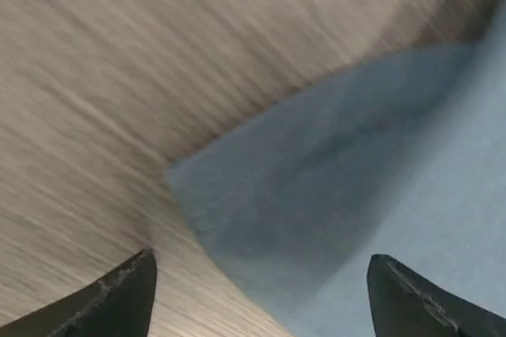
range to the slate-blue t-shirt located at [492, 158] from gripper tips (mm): 88
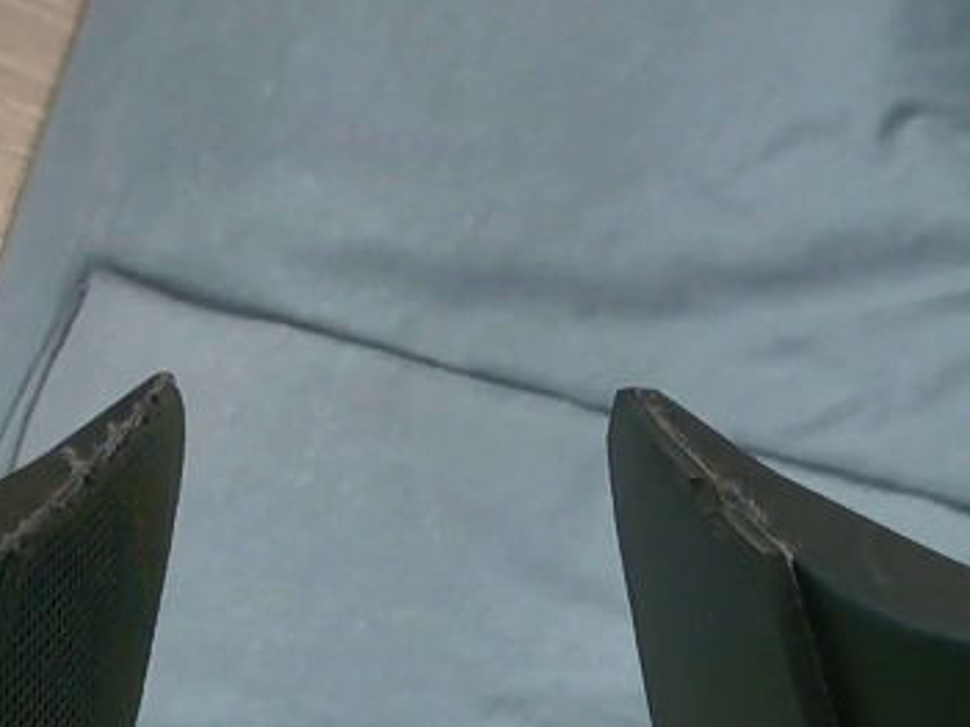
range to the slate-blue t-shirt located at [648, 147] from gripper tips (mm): 213
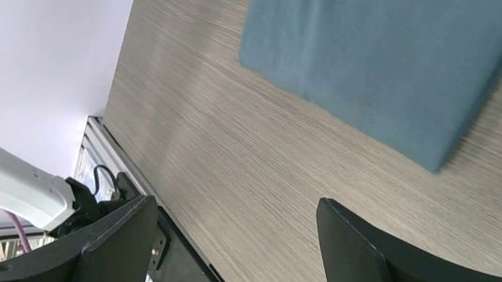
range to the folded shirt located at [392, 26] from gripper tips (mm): 247
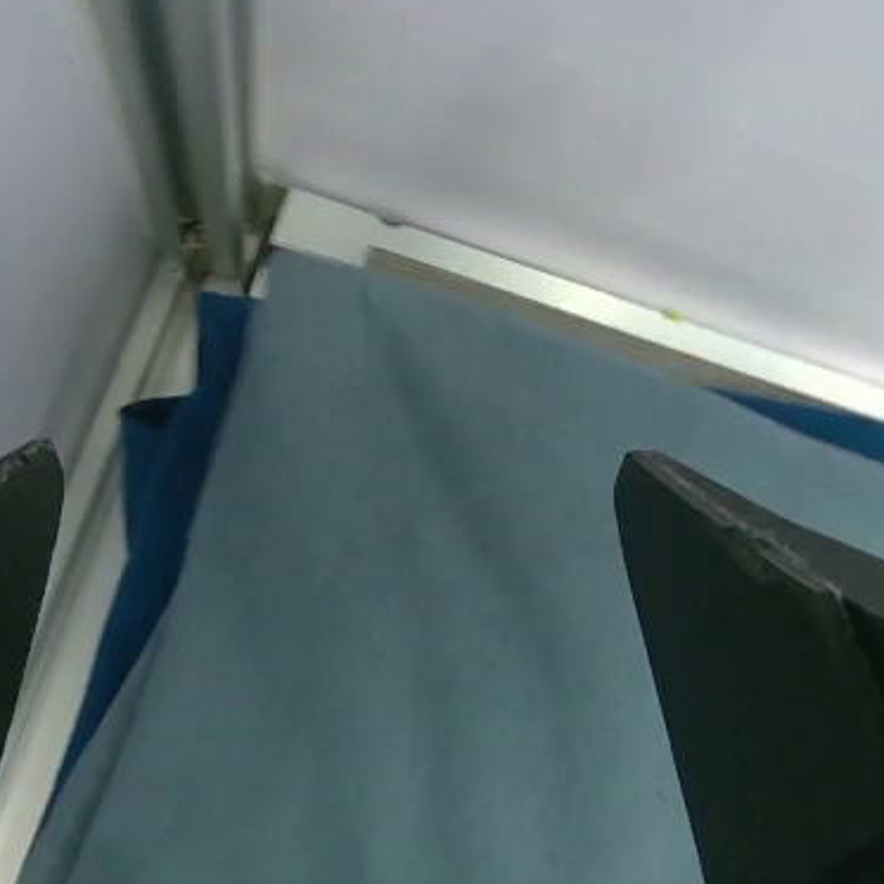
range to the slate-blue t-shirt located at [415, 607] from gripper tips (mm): 89
